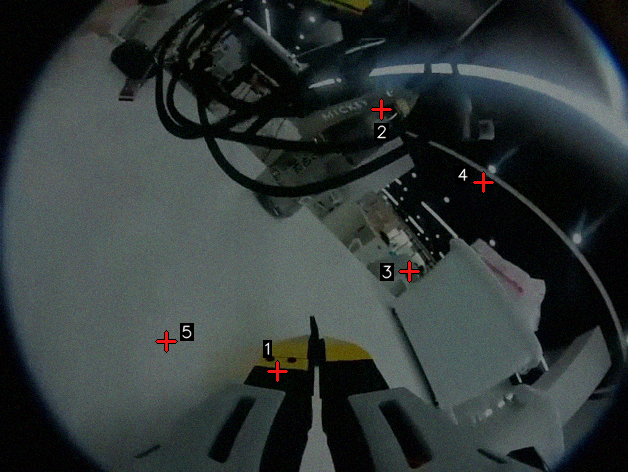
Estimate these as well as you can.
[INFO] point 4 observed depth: 278.6 centimetres
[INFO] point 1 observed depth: 6.7 centimetres
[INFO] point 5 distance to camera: 6.5 centimetres
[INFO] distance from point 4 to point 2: 389.0 centimetres
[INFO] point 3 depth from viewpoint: 160.9 centimetres
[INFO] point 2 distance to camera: 19.4 centimetres
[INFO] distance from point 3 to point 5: 175.2 centimetres
